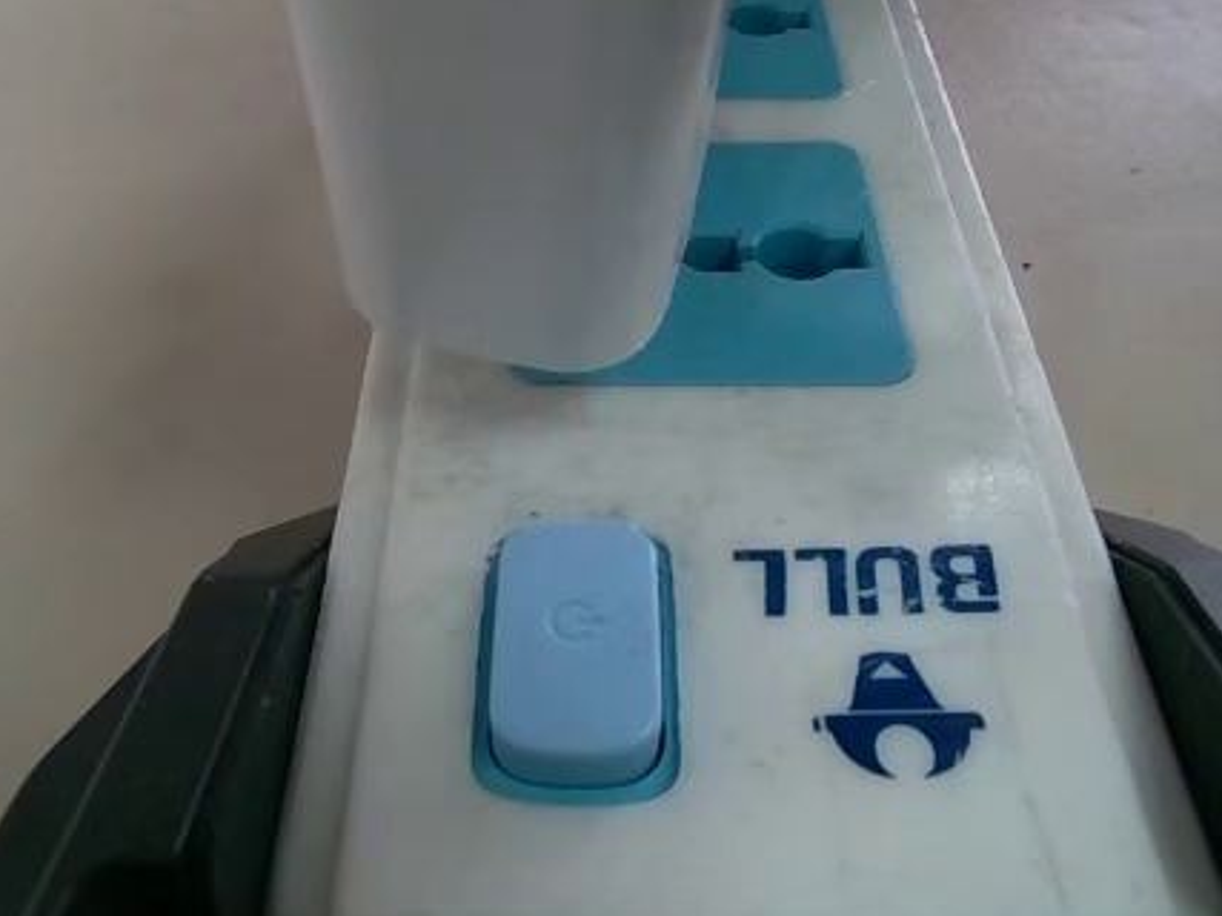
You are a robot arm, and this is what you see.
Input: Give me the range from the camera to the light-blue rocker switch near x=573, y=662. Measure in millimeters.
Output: 71mm
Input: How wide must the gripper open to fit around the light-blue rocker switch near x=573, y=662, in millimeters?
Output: 13mm
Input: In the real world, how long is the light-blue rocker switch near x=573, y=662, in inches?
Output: 0.7in
